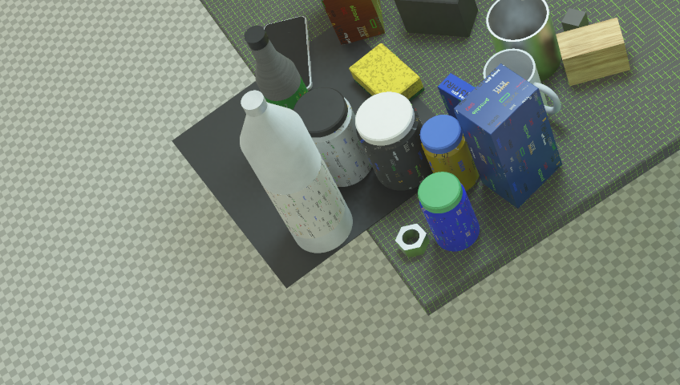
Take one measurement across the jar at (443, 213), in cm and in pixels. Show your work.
Physical size ~ 6.0 cm
Edge pixels: (427, 220), (469, 202)
Size in the image = sqrt((469 - 427)**2 + (220 - 202)**2) = 46 px
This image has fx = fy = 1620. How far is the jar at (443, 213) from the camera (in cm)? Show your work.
Distance = focal length * physical size / size in the image = 1620 * 6.0 / 46 = 211.3 cm
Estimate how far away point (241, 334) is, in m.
3.089
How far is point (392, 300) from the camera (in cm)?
303.5
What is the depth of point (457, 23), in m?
2.384
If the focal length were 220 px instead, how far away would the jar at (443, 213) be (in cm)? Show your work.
Distance = focal length * physical size / size in the image = 220 * 6.0 / 46 = 28.7 cm
